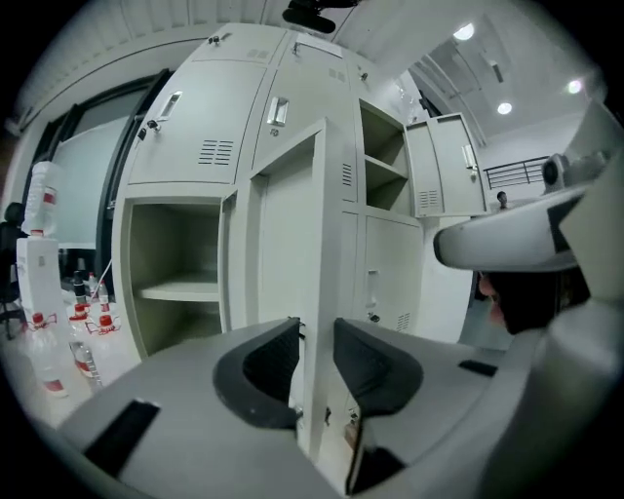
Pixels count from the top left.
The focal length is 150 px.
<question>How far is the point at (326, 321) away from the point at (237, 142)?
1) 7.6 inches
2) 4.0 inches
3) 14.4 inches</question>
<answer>3</answer>
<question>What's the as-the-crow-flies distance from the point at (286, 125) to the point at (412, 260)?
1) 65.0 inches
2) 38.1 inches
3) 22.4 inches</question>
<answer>3</answer>
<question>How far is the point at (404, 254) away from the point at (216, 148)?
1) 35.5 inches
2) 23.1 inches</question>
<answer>2</answer>
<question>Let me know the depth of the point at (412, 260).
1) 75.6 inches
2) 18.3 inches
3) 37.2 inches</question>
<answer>2</answer>
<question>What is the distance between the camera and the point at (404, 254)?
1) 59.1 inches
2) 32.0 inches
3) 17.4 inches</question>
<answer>3</answer>
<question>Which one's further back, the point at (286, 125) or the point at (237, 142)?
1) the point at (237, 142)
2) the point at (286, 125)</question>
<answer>2</answer>
